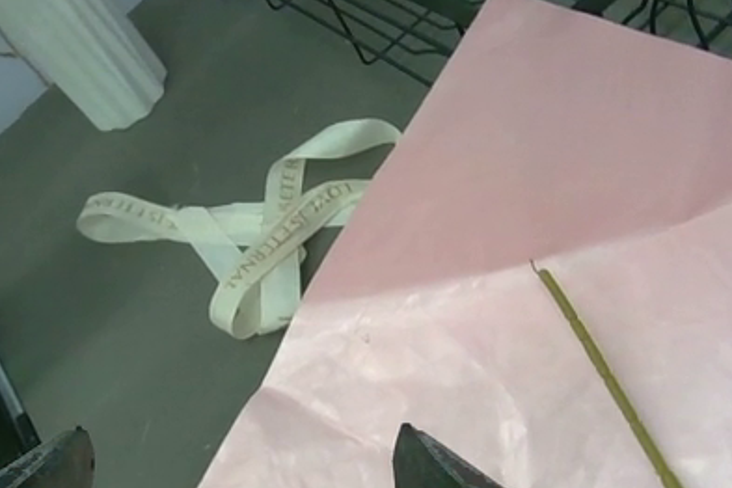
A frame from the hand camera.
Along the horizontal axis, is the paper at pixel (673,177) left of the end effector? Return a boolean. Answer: false
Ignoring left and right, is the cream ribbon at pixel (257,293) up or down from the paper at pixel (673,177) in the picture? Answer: down
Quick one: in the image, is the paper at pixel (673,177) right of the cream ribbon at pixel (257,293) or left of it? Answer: right
